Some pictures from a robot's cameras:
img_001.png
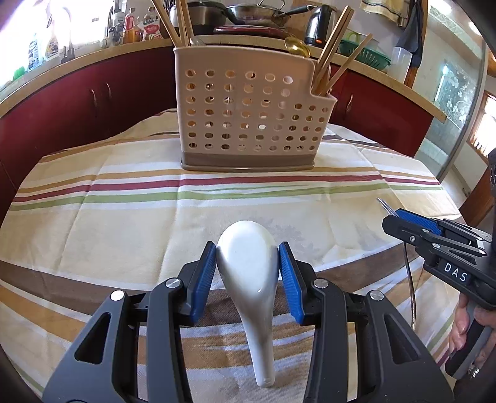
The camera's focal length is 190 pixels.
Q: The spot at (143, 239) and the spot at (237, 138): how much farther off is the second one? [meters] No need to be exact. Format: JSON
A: {"answer_m": 0.05}
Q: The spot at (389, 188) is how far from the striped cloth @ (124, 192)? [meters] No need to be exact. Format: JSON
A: {"answer_m": 0.39}
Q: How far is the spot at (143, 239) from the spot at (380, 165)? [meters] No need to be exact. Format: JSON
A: {"answer_m": 0.41}
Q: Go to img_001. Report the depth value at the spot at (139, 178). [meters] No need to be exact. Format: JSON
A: {"answer_m": 0.21}
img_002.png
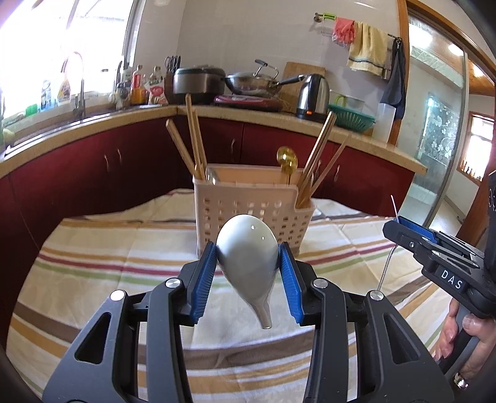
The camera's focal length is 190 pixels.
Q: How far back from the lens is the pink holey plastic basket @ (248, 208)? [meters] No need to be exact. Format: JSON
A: {"answer_m": 0.26}
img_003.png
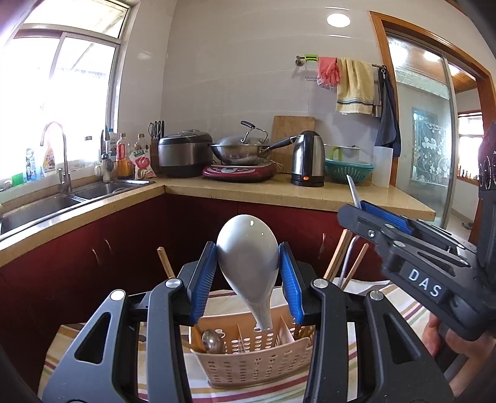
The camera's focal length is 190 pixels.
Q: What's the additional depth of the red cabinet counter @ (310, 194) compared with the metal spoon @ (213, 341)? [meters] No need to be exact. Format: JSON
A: {"answer_m": 0.48}
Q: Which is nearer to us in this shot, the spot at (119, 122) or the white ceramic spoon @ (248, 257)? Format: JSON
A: {"answer": "white ceramic spoon @ (248, 257)"}
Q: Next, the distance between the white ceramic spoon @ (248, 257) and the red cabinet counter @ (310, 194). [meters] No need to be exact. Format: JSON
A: {"answer_m": 0.60}
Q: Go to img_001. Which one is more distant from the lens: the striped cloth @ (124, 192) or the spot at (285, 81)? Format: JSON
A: {"answer": "striped cloth @ (124, 192)"}
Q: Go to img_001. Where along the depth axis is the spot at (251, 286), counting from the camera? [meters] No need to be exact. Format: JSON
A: {"answer_m": 0.10}
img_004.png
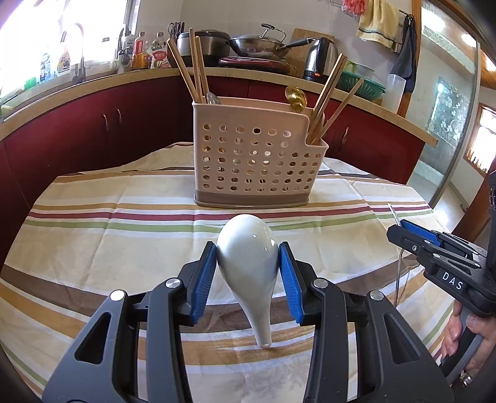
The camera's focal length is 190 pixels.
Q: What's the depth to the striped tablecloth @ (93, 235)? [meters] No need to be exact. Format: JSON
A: {"answer_m": 0.20}
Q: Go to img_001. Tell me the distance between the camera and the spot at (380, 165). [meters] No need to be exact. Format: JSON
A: {"answer_m": 0.32}
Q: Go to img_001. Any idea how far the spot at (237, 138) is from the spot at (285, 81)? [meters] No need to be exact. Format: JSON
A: {"answer_m": 0.08}
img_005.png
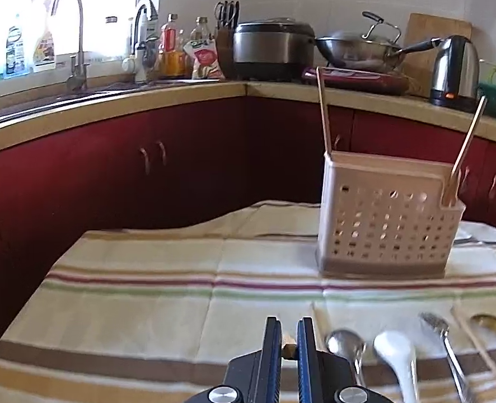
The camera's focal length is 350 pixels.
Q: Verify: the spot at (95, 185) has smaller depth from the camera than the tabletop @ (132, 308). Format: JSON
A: {"answer": false}
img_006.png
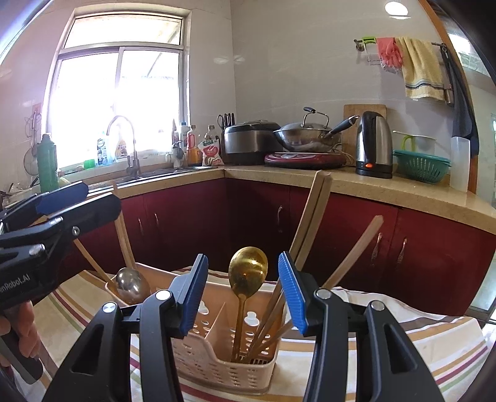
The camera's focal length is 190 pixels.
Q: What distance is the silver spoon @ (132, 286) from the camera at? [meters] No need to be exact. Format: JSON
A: {"answer_m": 0.17}
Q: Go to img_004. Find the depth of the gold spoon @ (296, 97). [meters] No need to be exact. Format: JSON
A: {"answer_m": 0.25}
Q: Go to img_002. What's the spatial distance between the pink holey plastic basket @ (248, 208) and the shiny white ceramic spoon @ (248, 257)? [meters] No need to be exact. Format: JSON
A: {"answer_m": 0.15}
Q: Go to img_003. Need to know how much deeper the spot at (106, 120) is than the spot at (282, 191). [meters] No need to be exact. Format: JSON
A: {"answer_m": 0.32}
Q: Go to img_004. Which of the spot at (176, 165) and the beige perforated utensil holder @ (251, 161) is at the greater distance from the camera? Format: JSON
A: {"answer": "spot at (176, 165)"}
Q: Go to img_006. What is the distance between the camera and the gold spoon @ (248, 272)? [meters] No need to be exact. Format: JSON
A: {"answer_m": 0.17}
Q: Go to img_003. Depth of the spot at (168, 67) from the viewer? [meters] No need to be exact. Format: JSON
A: {"answer_m": 1.28}
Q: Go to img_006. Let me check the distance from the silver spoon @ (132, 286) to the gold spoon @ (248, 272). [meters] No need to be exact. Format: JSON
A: {"answer_m": 0.13}
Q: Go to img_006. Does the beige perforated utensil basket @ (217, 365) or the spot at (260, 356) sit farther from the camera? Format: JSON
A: {"answer": "spot at (260, 356)"}
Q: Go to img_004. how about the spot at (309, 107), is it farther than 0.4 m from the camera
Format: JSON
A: {"answer": true}
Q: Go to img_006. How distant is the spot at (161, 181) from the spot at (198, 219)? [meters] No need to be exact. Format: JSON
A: {"answer_m": 0.24}
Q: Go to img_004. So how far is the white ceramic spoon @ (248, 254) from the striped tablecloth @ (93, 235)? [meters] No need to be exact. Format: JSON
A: {"answer_m": 0.24}
